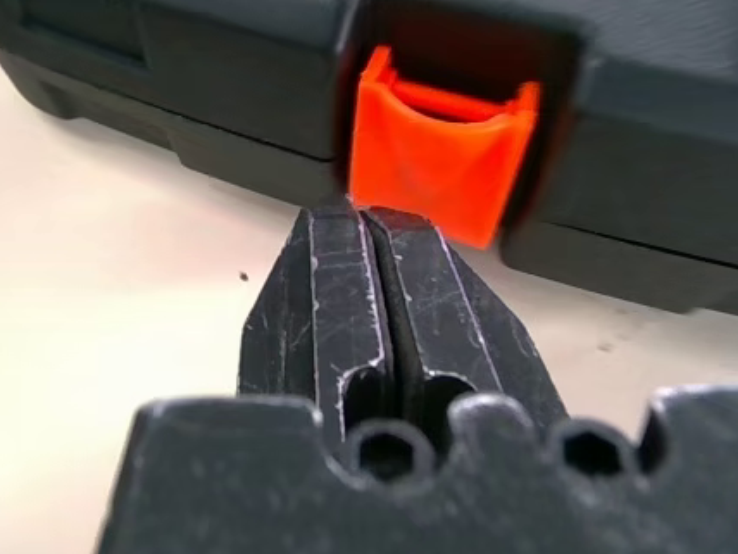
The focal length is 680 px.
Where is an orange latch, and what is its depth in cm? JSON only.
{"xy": [435, 154], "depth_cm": 11.1}
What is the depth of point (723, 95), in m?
0.095
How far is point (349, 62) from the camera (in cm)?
10.9
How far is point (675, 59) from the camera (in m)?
0.097
